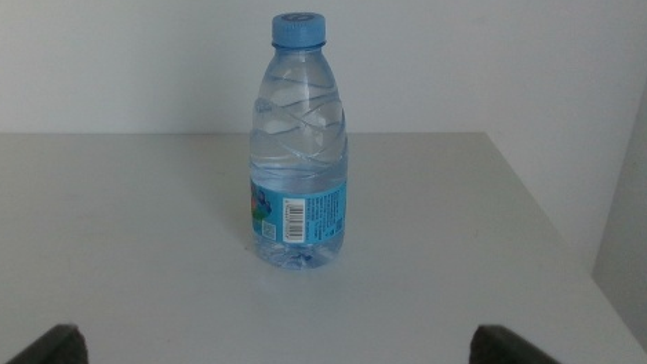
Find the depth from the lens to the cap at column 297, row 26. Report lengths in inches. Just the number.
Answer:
13.7
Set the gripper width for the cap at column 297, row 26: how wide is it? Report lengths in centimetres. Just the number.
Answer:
3.0
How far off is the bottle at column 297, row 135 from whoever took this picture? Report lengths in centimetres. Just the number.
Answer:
36.6
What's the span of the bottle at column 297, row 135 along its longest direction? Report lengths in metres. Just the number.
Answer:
0.160
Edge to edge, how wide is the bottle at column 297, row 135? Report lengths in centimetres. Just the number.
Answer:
5.9
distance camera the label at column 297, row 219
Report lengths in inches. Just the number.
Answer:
15.2
